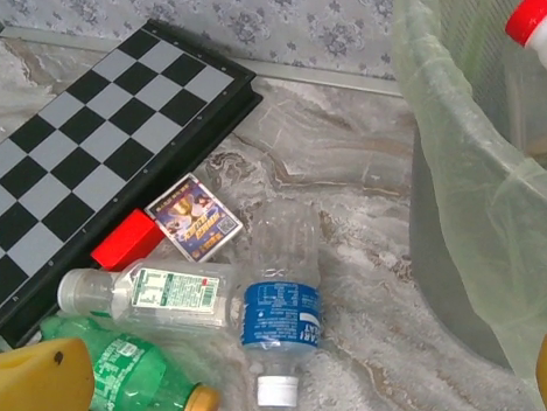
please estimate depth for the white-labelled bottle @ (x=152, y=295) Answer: 0.380 m
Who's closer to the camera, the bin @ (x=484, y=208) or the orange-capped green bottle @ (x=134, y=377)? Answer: the bin
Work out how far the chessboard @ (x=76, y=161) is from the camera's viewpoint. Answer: 0.484 m
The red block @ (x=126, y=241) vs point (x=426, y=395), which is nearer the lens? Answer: point (x=426, y=395)
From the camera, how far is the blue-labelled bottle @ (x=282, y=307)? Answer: 0.353 m
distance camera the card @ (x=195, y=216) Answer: 0.456 m
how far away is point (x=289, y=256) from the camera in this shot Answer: 0.376 m
